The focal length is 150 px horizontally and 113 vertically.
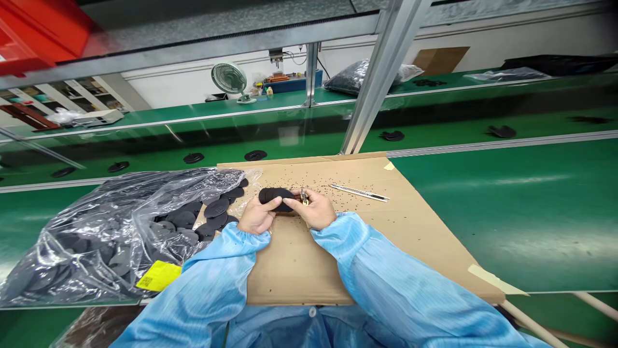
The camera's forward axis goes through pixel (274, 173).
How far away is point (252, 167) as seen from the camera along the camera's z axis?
19.85 inches

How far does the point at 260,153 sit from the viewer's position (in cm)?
59.5

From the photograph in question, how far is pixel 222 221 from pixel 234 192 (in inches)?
4.29

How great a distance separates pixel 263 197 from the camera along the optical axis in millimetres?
339

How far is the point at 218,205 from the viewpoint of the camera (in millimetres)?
410

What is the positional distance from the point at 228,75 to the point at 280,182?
101.4cm

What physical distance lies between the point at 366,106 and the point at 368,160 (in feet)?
0.70

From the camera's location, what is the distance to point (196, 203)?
16.65 inches

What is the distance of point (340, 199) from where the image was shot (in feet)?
1.28

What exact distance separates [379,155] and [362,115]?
0.19m

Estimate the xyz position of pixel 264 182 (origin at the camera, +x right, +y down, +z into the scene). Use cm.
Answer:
(-3.2, 3.8, 46.4)

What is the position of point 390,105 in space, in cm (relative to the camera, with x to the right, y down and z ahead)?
(82.1, -62.7, 106.7)

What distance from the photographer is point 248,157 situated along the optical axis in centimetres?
57.7

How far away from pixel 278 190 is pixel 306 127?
35.92 inches

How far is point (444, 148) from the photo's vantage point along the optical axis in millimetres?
461

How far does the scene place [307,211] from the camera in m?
0.28

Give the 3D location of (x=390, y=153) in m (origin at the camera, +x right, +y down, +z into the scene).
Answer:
(0.350, -0.078, 0.458)
